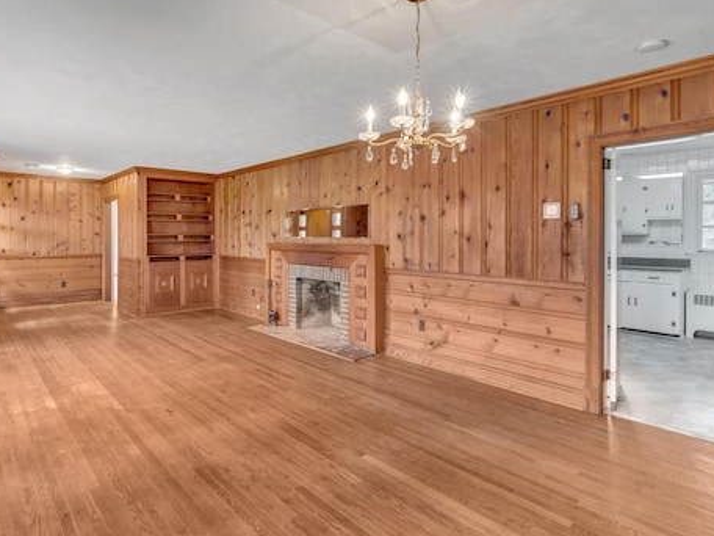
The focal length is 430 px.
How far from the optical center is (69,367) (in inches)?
159

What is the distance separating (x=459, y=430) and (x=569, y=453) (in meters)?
0.64

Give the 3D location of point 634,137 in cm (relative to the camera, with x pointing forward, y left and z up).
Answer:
(326, -195, 95)

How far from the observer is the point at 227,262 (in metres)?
7.45

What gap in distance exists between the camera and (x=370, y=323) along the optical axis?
4.90 meters

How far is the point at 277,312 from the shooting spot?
624 centimetres

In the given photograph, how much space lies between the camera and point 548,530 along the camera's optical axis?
2116 millimetres

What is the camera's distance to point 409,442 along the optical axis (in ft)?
9.42

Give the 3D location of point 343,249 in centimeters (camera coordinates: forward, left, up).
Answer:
(511, 19, 23)

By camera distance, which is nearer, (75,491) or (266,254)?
(75,491)

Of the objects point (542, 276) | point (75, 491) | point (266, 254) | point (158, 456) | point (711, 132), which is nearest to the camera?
point (75, 491)

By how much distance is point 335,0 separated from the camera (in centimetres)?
195

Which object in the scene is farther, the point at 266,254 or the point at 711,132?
the point at 266,254

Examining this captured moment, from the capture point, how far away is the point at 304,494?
2.24 m

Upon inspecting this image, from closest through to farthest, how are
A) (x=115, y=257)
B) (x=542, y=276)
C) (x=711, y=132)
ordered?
(x=711, y=132)
(x=542, y=276)
(x=115, y=257)

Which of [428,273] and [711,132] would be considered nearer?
[711,132]

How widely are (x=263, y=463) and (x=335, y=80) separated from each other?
2.59 meters

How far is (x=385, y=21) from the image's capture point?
2.18 meters

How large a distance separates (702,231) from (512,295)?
157 inches

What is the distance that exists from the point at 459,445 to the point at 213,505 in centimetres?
155

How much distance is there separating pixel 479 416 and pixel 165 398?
8.02 ft

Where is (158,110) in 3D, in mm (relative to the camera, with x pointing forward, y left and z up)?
(3607, 1798, 1426)

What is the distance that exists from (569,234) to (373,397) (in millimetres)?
2032
